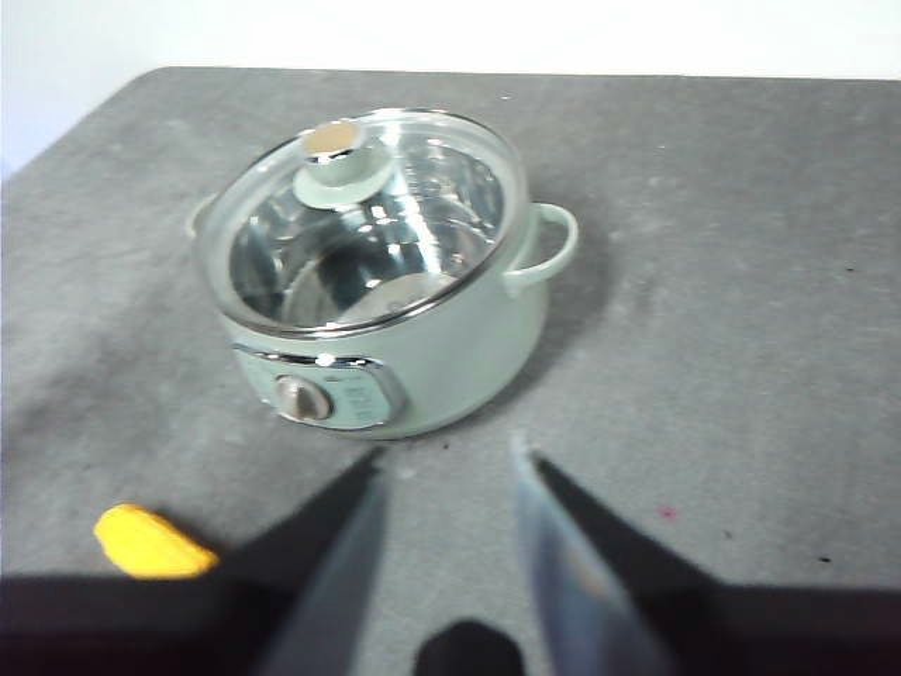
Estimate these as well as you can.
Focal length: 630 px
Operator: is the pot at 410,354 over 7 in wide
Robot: yes
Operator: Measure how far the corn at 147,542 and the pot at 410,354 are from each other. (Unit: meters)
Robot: roughly 0.226 m
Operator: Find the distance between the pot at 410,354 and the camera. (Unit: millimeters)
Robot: roughly 389 mm
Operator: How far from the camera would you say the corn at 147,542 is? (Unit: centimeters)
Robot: roughly 43.1 cm
